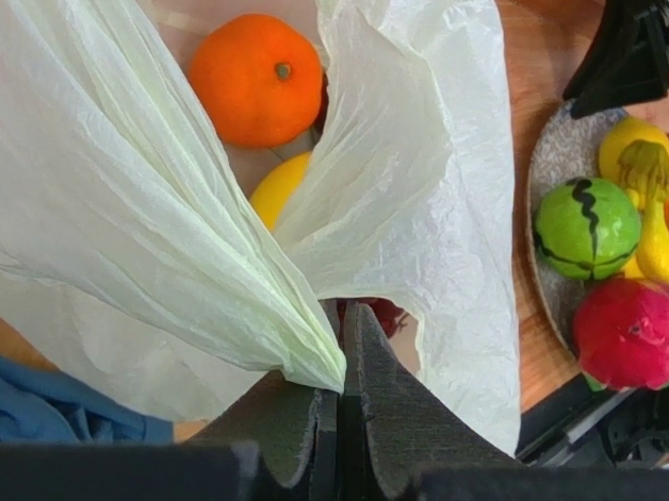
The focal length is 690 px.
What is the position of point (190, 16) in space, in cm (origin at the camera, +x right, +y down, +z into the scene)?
(-8.2, -13.3, 39.1)

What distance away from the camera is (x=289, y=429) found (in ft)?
0.277

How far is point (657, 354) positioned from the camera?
52.7 cm

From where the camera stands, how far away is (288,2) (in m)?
0.391

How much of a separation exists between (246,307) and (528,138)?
0.544 meters

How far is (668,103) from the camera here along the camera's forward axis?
0.796 meters

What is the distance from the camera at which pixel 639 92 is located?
23.06 inches

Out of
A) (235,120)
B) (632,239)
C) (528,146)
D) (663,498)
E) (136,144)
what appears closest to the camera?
(663,498)

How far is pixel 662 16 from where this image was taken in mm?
521

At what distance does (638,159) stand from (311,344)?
22.06 inches

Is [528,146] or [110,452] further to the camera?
[528,146]

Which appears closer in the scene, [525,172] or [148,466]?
[148,466]

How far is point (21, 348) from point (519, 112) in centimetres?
44.5

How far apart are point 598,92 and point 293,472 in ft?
1.958

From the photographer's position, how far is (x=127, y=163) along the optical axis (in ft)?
0.341

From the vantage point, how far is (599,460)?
0.617m

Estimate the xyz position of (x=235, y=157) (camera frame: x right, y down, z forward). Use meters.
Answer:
(-0.057, -0.054, 0.405)
